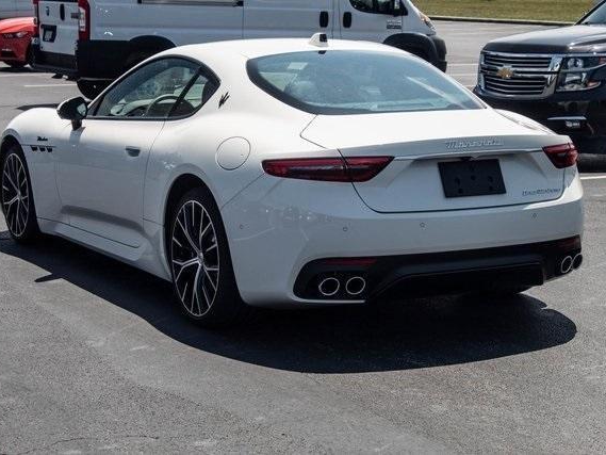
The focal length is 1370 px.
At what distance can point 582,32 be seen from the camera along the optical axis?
1349 cm

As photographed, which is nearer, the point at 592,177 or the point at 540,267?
the point at 540,267

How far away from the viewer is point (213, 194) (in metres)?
6.67

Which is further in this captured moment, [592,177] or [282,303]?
[592,177]

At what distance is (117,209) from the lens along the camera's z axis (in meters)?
7.73

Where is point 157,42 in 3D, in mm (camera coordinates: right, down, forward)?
(-1829, -2323, 17173)

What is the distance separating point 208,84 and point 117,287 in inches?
52.8

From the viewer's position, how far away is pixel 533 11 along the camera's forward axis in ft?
151

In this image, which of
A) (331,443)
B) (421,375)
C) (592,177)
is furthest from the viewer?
(592,177)

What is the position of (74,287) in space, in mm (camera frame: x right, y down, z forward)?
(-1316, 343, 7868)

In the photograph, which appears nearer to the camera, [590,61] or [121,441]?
[121,441]

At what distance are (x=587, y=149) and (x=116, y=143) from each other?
6306 mm

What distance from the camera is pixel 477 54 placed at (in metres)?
29.8

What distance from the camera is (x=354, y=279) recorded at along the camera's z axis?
6303mm

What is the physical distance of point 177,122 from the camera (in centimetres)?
739

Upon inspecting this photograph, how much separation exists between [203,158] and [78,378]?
4.49 feet

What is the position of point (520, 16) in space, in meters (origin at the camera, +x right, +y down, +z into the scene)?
(6.77, -6.57, 42.74)

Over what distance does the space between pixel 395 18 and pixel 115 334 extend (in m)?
12.7

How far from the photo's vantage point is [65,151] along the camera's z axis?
8293 mm

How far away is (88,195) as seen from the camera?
8.06 meters

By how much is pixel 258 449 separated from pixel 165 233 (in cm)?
235

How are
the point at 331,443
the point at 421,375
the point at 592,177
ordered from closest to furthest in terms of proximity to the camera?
the point at 331,443
the point at 421,375
the point at 592,177

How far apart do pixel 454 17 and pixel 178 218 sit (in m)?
37.3
